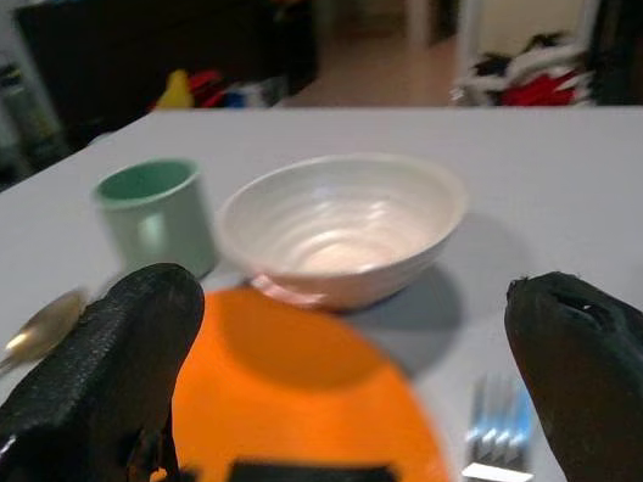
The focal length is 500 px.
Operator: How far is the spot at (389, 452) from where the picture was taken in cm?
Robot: 23.6 cm.
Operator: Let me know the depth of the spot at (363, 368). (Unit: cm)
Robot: 27.8 cm.
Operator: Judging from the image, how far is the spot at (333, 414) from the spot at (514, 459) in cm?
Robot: 9.0 cm.
